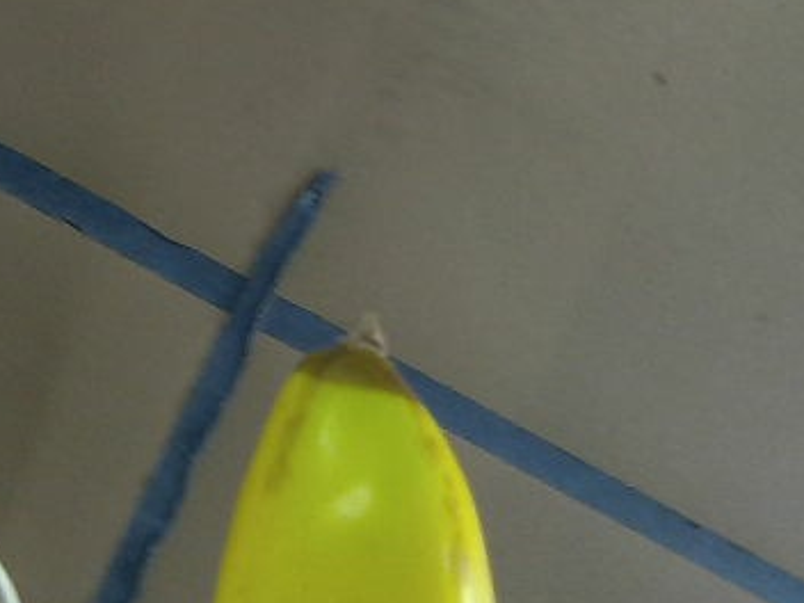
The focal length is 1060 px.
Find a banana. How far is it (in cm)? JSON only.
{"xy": [355, 592], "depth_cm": 13.5}
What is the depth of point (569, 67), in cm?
29.4
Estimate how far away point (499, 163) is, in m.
0.29
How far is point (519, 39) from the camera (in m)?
0.29
